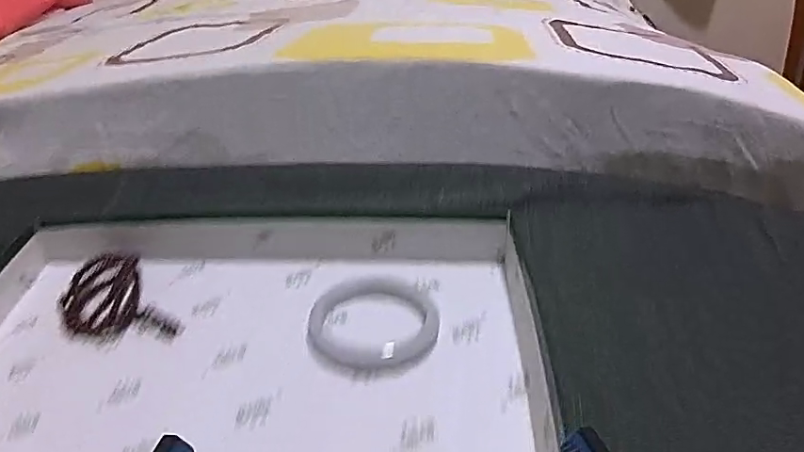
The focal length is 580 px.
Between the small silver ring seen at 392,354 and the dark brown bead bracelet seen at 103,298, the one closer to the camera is the small silver ring.
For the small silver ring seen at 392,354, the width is 2.7 in.
